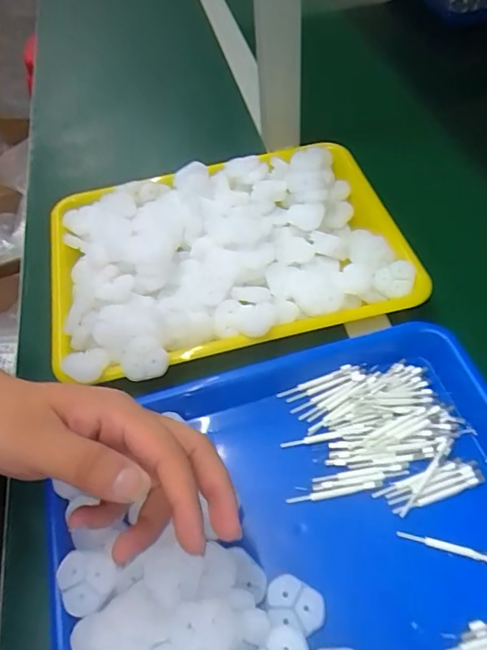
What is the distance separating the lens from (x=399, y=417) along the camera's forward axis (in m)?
0.382

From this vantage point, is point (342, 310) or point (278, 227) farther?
point (278, 227)

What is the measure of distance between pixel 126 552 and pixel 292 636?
0.119 meters

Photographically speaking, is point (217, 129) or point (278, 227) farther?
point (217, 129)

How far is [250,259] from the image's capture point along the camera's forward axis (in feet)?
1.498

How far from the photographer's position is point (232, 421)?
39.8 centimetres

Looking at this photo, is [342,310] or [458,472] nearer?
[458,472]

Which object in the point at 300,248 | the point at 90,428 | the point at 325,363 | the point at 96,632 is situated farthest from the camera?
the point at 300,248

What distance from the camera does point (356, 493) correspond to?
0.358 metres

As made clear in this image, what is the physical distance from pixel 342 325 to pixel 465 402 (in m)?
0.114

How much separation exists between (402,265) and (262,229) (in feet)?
0.438

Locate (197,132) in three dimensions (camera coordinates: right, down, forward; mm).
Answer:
(-108, -448, 1165)

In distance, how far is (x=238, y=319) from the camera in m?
0.434

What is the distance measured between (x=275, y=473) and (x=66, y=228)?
1.058ft

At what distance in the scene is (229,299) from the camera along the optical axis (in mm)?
441

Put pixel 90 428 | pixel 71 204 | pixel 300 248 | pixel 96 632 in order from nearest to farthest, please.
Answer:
pixel 90 428 → pixel 96 632 → pixel 300 248 → pixel 71 204

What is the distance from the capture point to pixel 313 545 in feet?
1.126

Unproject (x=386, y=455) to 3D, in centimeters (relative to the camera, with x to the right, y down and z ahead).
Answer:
(10.5, 9.6, 37.0)

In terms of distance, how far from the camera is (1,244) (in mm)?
833

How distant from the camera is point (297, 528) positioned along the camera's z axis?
35.0cm

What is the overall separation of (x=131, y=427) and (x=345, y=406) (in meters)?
0.192

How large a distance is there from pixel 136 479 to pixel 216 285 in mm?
236

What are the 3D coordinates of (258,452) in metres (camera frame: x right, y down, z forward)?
(0.011, 0.097, 0.382)
